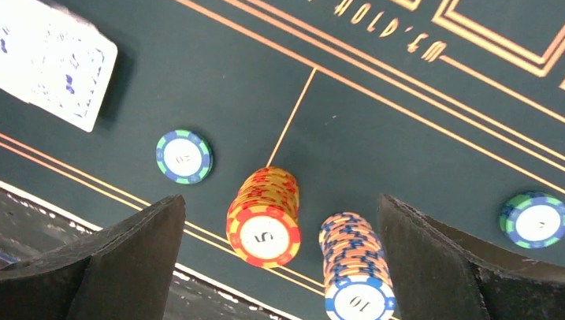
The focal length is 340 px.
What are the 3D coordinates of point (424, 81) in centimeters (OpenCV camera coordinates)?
(9.1, -5.0, 21.9)

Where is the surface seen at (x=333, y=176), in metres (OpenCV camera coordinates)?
(0.037, 0.012, 0.246)

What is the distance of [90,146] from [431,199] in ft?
0.840

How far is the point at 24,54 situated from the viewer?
0.728 ft

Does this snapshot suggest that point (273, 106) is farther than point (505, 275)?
Yes

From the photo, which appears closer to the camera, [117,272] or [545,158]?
[117,272]

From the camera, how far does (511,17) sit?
0.665 ft

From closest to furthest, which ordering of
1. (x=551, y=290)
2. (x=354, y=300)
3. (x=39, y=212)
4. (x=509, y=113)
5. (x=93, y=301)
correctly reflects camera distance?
(x=551, y=290) → (x=93, y=301) → (x=354, y=300) → (x=509, y=113) → (x=39, y=212)

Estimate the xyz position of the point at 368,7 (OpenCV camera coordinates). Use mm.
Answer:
(53, -94, 209)

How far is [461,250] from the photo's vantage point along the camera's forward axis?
86mm

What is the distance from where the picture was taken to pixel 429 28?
0.209 meters

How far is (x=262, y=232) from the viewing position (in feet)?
0.626

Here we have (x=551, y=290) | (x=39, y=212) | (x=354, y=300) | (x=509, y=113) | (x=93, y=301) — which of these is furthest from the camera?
(x=39, y=212)

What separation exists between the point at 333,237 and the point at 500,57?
0.155m

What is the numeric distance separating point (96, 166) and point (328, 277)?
0.193 meters

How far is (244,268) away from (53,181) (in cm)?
16.9

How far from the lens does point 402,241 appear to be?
11.7 centimetres

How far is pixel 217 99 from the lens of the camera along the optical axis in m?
0.237

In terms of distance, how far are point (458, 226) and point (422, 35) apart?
13.8 centimetres

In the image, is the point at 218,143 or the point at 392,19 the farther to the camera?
the point at 218,143

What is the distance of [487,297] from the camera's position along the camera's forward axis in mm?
69

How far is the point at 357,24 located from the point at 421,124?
7.8cm

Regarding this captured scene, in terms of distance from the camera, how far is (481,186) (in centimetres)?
23.7
